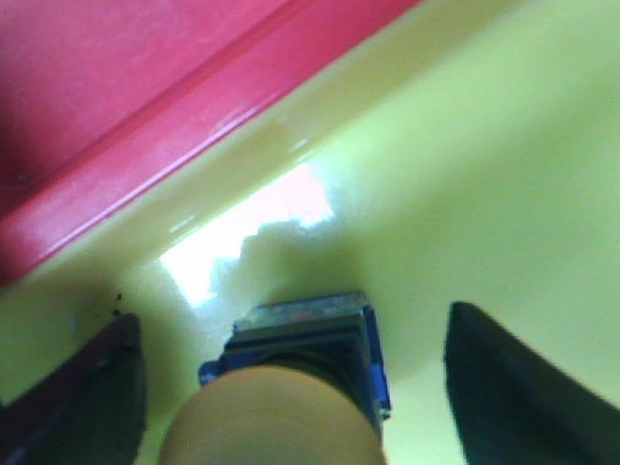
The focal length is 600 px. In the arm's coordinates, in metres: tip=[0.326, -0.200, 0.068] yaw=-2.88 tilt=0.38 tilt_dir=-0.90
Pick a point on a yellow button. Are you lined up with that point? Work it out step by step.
Yellow button: pixel (273, 432)
Where the gripper would land: (301, 355)
Gap right in the image ≈ 0.000 m
Gap up in the image ≈ -0.002 m
Image right, in the arm's axes = (cos(yaw), sin(yaw)) = (cos(-2.88), sin(-2.88)) = (-0.966, -0.259)
Image up, in the arm's axes = (-sin(yaw), cos(yaw)) = (0.259, -0.966)
Move = gap right * image right + gap up * image up = 0.000 * (-0.966, -0.259) + (-0.002) * (0.259, -0.966) = (-0.001, 0.002) m
New position = tip + move = (0.326, -0.200) + (-0.001, 0.002) = (0.325, -0.198) m
Length of the move = sqrt((-0.001)^2 + 0.002^2) = 0.002 m
Lined up (within 0.02 m)? 0.002 < 0.02, so yes
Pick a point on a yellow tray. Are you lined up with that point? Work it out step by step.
Yellow tray: pixel (515, 156)
Where the gripper would land: (301, 355)
Gap right in the image ≈ 0.049 m
Gap up in the image ≈ 0.039 m
Image right, in the arm's axes = (cos(yaw), sin(yaw)) = (cos(-2.88), sin(-2.88)) = (-0.966, -0.259)
Image up, in the arm's axes = (-sin(yaw), cos(yaw)) = (0.259, -0.966)
Move = gap right * image right + gap up * image up = 0.049 * (-0.966, -0.259) + 0.039 * (0.259, -0.966) = (-0.037, -0.050) m
New position = tip + move = (0.326, -0.200) + (-0.037, -0.050) = (0.289, -0.250) m
Length of the move = sqrt((-0.037)^2 + (-0.050)^2) = 0.062 m
Lined up (within 0.02 m)? 0.062 >= 0.02, so no
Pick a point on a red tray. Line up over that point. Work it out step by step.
Red tray: pixel (147, 32)
Where the gripper would land: (301, 355)
Gap right in the image ≈ -0.043 m
Gap up in the image ≈ 0.074 m
Image right, in the arm's axes = (cos(yaw), sin(yaw)) = (cos(-2.88), sin(-2.88)) = (-0.966, -0.259)
Image up, in the arm's axes = (-sin(yaw), cos(yaw)) = (0.259, -0.966)
Move = gap right * image right + gap up * image up = -0.043 * (-0.966, -0.259) + 0.074 * (0.259, -0.966) = (0.061, -0.060) m
New position = tip + move = (0.326, -0.200) + (0.061, -0.060) = (0.387, -0.260) m
Length of the move = sqrt(0.061^2 + (-0.060)^2) = 0.086 m
Lined up to begin with (within 0.02 m)? 0.086 >= 0.02, so no
